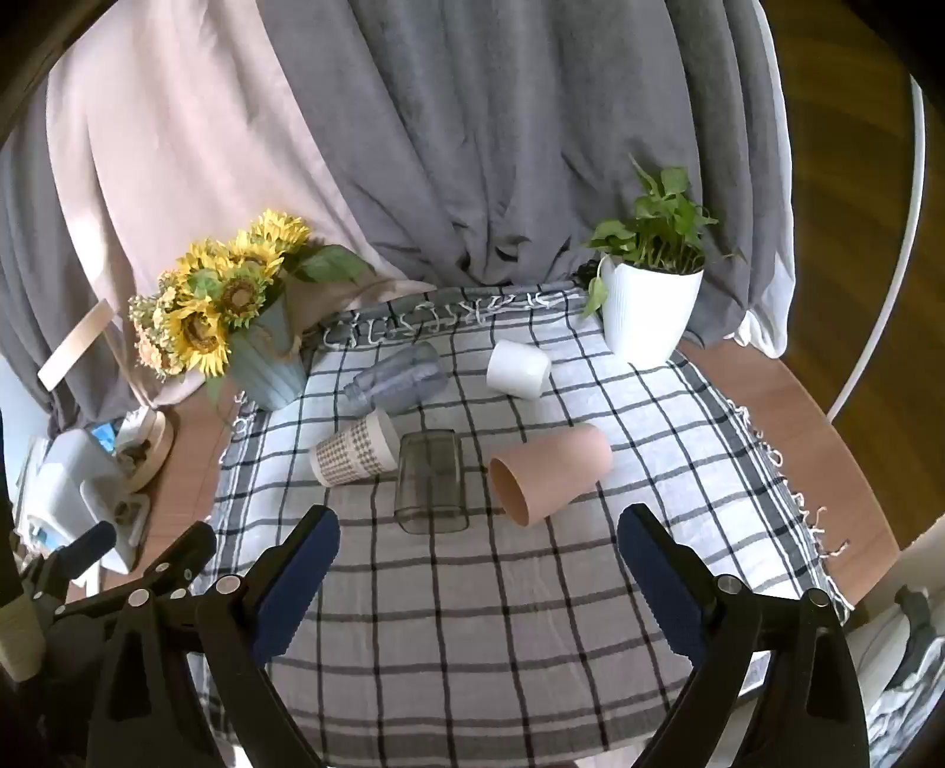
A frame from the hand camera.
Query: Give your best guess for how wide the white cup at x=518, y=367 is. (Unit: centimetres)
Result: approximately 7.3cm
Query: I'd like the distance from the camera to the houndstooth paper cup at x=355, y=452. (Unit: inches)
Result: approximately 14.1in
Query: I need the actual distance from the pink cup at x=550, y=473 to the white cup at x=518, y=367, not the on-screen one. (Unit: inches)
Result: approximately 6.2in
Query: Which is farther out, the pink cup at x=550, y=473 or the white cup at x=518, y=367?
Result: the white cup
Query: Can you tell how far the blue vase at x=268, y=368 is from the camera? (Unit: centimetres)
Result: approximately 44.4cm
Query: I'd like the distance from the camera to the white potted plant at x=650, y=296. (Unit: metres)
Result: approximately 0.388m
